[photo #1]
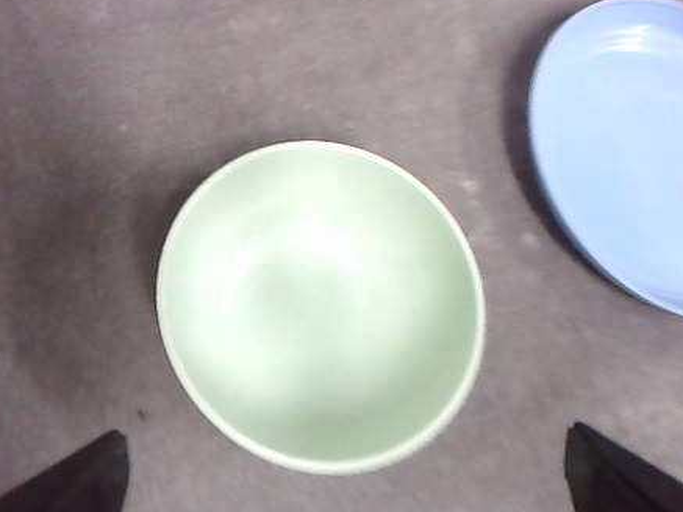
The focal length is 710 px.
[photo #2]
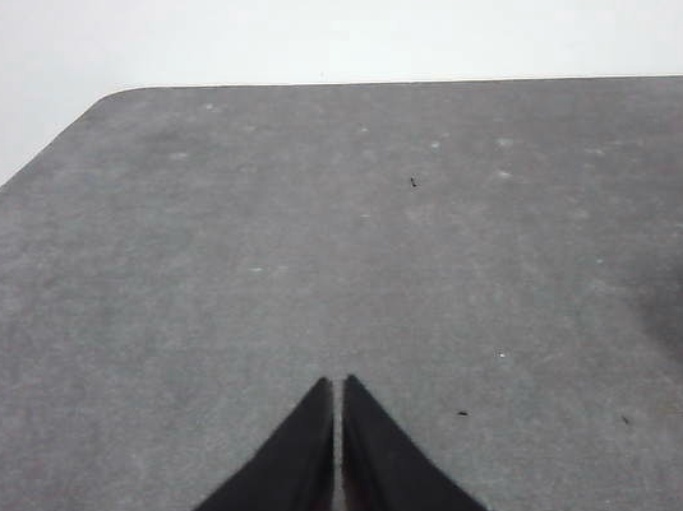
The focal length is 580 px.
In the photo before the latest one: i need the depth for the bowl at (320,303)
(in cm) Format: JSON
{"value_cm": 33.1}
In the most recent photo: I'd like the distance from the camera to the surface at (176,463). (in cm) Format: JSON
{"value_cm": 24.8}
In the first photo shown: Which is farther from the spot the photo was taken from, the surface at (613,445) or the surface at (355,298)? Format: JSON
{"value": "surface at (355,298)"}
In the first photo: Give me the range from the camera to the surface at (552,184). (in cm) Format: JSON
{"value_cm": 37.3}
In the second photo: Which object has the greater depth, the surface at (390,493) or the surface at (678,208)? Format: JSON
{"value": "surface at (678,208)"}
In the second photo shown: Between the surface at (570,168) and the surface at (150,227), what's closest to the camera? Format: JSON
{"value": "surface at (150,227)"}
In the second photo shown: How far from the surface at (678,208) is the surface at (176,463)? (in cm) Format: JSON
{"value_cm": 38.4}
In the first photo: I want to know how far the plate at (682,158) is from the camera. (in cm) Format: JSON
{"value_cm": 42.7}
